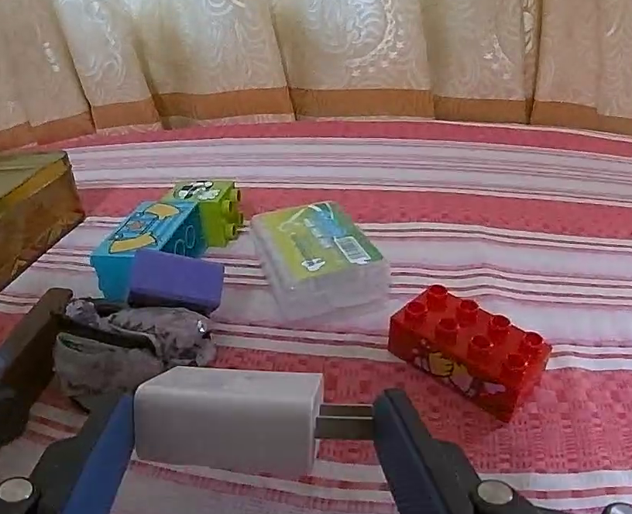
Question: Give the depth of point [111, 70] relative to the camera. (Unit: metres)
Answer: Around 0.48 m.

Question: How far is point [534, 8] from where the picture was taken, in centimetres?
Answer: 41 cm.

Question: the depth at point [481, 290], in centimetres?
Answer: Maybe 24 cm.

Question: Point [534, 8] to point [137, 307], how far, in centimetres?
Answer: The distance is about 47 cm.

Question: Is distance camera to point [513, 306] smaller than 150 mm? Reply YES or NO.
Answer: NO

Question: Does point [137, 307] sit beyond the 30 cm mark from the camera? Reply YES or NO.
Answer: NO

